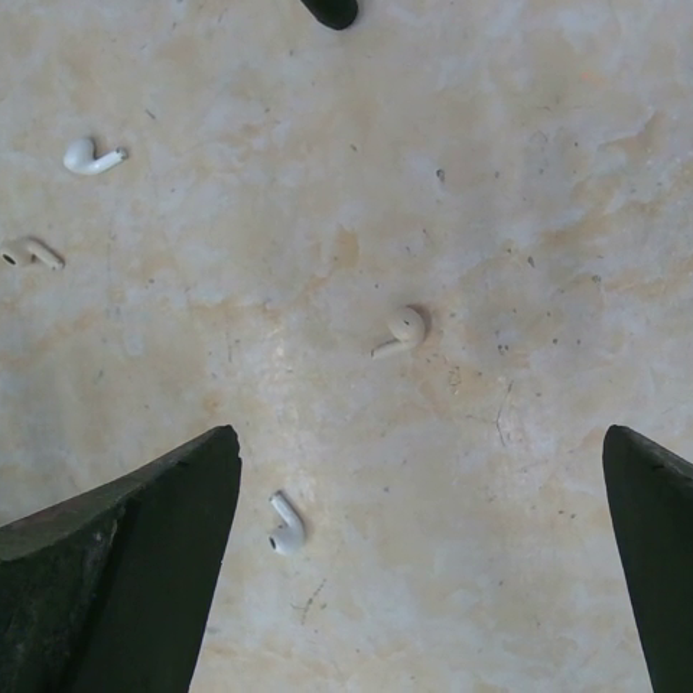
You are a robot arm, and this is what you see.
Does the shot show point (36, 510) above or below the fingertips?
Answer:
below
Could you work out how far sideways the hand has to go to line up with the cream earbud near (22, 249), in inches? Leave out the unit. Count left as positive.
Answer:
+9.0
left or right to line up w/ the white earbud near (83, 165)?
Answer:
left
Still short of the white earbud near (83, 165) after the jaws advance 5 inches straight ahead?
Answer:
yes
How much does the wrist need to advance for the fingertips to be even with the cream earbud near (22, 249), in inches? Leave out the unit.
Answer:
7.4
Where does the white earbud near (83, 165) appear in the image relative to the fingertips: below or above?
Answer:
above
